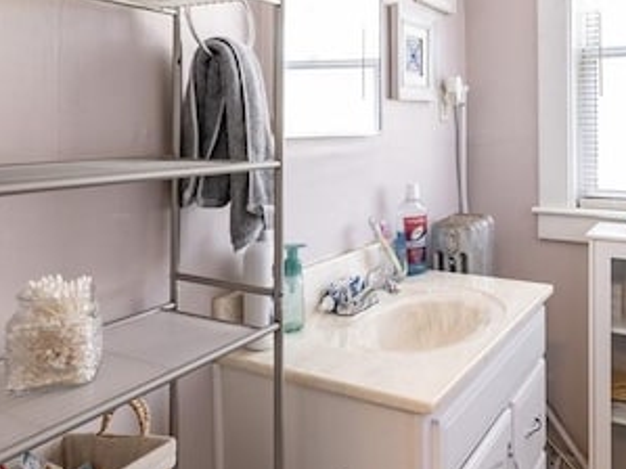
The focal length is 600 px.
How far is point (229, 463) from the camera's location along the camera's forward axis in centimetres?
133

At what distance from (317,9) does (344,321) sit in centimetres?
79

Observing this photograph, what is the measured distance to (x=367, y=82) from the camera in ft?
5.59

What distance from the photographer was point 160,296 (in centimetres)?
121

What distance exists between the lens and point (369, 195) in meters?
1.78

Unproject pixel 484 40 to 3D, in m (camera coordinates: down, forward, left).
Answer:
(-0.77, 2.23, -0.68)

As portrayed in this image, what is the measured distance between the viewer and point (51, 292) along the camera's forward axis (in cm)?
86

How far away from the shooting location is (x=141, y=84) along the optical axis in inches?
44.3

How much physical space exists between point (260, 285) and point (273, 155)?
0.27 metres

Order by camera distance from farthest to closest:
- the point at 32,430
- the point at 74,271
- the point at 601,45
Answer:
the point at 601,45
the point at 74,271
the point at 32,430

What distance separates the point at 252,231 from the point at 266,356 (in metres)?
0.28

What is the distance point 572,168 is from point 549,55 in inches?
17.1

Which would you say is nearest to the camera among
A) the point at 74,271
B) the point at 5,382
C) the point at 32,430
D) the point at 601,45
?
the point at 32,430

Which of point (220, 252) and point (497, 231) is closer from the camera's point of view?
point (220, 252)

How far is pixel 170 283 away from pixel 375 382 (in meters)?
0.43

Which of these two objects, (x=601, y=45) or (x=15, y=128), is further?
(x=601, y=45)

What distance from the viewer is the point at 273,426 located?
1223 millimetres

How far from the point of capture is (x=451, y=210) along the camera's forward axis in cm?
227

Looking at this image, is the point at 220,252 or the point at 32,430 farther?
the point at 220,252

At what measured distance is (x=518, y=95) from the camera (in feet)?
7.15

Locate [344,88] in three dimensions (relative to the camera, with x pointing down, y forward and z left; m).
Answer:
(-0.40, 1.62, -0.09)

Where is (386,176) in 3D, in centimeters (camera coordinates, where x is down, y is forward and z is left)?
(-18, 185, -24)

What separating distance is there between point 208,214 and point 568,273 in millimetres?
1464
